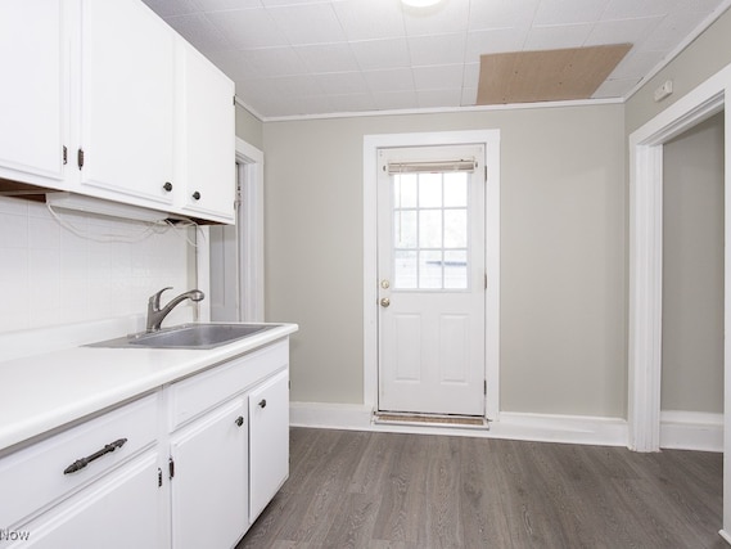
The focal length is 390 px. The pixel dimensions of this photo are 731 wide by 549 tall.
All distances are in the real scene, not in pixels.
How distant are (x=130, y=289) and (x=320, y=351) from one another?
1555 mm

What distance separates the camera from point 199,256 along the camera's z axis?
225 cm

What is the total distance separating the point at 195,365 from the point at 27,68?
92 centimetres

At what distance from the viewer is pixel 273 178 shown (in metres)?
3.09

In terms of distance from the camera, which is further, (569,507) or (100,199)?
(569,507)

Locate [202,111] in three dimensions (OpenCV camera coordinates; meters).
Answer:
(-0.74, -0.74, 1.78)

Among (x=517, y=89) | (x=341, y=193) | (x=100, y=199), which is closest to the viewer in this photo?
(x=100, y=199)

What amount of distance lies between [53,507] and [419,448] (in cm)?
217

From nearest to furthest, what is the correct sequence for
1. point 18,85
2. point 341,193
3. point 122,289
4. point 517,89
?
point 18,85 → point 122,289 → point 517,89 → point 341,193

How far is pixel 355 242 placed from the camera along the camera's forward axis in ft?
9.88

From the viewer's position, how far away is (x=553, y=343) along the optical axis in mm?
2803

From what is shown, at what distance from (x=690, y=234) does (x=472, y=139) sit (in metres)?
1.59

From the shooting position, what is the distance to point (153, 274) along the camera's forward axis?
1.94 metres

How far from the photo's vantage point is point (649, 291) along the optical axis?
97.5 inches

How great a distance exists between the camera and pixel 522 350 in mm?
2844

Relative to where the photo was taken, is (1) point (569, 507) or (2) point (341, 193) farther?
(2) point (341, 193)

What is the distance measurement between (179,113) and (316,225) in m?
1.50

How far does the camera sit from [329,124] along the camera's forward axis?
119 inches

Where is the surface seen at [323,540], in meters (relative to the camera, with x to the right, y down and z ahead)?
(-0.19, 1.16, 1.72)

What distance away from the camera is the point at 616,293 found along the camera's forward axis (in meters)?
2.73

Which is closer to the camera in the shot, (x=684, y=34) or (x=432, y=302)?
(x=684, y=34)

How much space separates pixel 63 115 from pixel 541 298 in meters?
2.79

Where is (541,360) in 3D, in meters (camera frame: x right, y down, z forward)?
(1.27, 0.62, 2.82)
